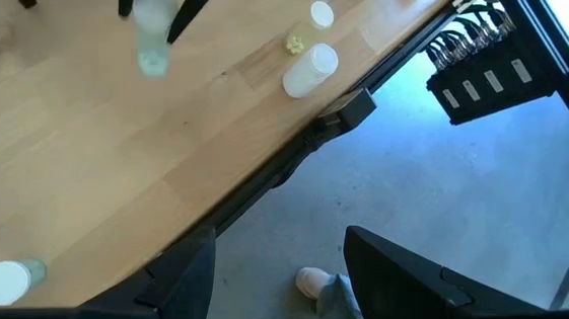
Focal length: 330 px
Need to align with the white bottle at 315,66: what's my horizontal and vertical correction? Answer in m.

right 0.054, up 0.056

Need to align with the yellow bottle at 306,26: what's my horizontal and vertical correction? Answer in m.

right 0.048, up 0.093

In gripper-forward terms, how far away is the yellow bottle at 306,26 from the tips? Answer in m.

0.267

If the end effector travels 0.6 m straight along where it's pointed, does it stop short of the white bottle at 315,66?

No.

